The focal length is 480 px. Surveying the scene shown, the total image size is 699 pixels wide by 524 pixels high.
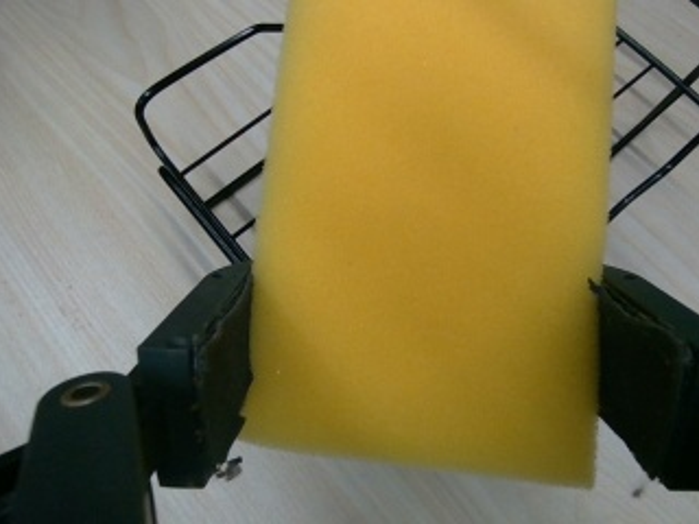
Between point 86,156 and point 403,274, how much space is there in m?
0.208

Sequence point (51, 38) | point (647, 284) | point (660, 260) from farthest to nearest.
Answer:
point (51, 38) > point (660, 260) > point (647, 284)

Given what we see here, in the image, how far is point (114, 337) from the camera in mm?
207

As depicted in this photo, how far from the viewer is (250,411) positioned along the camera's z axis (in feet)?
0.304

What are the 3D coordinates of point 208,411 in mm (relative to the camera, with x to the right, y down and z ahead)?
(-21, 22, 72)

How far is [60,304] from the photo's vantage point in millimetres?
213

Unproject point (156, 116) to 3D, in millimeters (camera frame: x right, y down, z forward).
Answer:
(-96, -72, 241)

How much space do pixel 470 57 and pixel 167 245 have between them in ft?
0.559

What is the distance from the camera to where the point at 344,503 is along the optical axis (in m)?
0.183

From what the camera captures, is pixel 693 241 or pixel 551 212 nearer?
pixel 551 212

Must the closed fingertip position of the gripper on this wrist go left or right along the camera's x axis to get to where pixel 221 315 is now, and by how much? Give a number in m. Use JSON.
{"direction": "left", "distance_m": 0.036}

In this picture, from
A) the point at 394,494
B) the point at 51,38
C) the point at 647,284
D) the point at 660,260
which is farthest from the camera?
the point at 51,38

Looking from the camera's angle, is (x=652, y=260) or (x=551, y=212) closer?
(x=551, y=212)

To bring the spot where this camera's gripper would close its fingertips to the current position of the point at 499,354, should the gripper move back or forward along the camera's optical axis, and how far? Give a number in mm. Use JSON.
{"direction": "back", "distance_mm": 24}

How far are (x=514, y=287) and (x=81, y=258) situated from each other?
0.200m

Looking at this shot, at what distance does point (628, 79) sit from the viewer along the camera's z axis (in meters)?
0.242

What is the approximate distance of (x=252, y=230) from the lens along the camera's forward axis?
0.220 m

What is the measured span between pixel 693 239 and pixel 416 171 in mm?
192

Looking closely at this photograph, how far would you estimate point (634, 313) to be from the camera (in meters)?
0.076

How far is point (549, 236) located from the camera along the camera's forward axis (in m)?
0.087

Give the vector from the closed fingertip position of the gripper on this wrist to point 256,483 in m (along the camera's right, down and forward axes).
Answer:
(-0.051, 0.080, 0.075)

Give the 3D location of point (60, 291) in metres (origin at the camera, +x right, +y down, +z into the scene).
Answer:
(-0.127, 0.013, 0.214)

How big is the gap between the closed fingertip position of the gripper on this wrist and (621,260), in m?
0.148

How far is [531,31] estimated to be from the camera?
90mm

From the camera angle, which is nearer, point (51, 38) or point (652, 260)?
point (652, 260)

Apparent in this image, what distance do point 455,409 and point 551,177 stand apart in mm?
47
